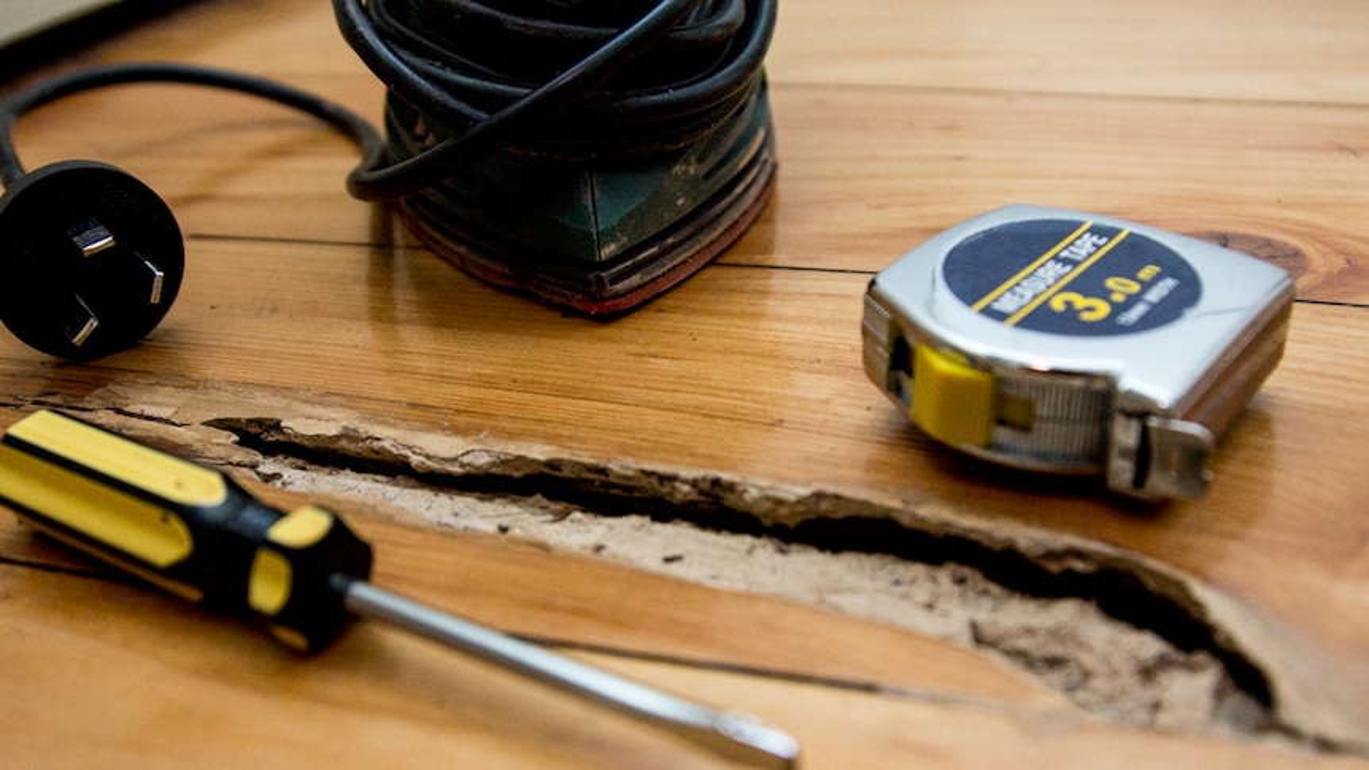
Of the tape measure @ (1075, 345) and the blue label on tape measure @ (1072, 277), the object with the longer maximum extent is the tape measure.
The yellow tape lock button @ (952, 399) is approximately 1.3 cm in width.
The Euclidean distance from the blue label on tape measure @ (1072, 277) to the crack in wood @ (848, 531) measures 5.6 cm.
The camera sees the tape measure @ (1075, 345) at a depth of 25.9 cm.
